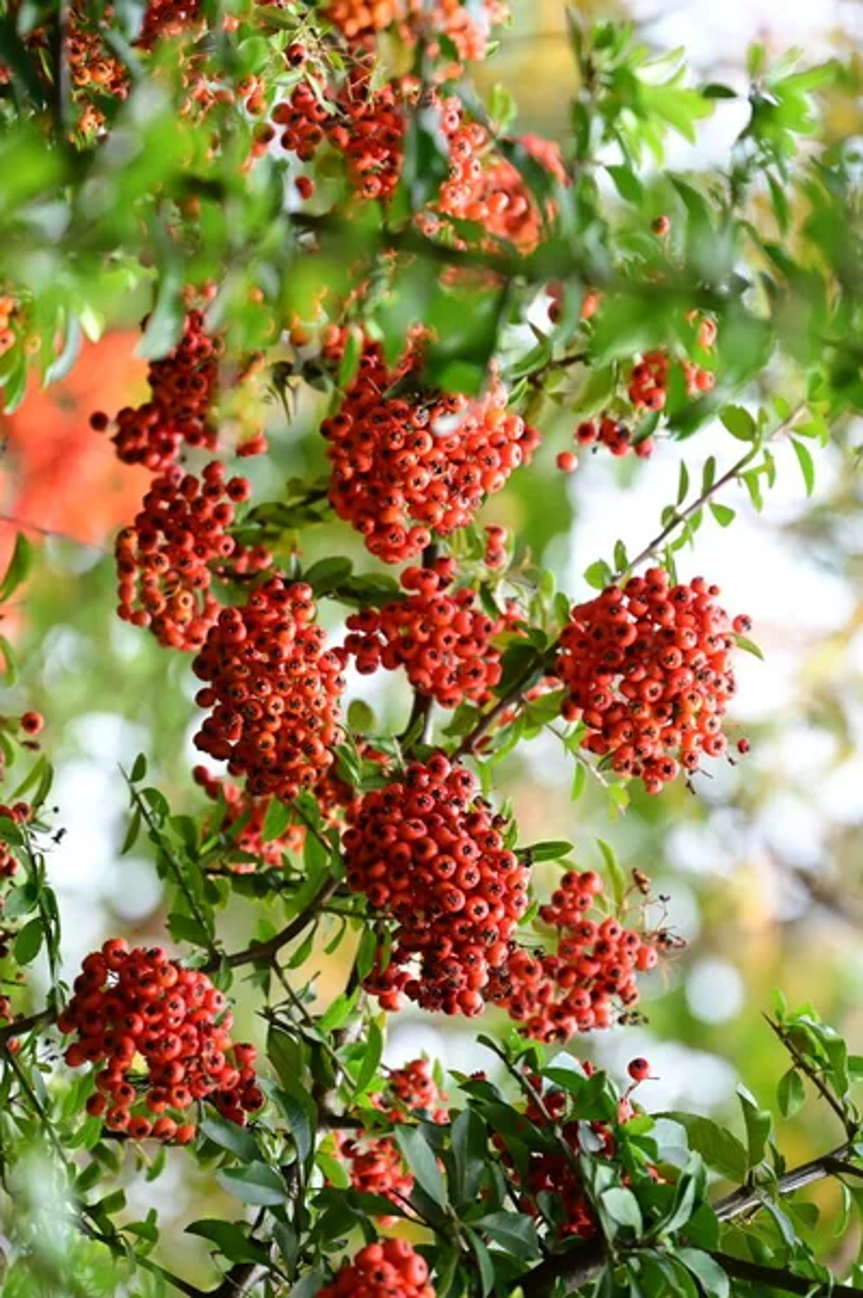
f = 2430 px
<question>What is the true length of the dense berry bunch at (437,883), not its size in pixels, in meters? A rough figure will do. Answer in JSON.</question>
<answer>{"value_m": 0.07}</answer>
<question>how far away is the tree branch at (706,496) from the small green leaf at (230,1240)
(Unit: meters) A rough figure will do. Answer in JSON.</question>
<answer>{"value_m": 0.25}</answer>
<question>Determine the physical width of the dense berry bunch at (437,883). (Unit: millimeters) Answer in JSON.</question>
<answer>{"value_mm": 46}</answer>
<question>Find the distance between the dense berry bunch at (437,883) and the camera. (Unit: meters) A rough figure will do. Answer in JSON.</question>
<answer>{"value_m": 0.63}</answer>
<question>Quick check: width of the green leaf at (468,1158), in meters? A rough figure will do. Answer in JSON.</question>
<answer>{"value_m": 0.01}</answer>
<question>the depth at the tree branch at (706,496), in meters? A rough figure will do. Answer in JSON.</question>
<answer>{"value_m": 0.71}</answer>
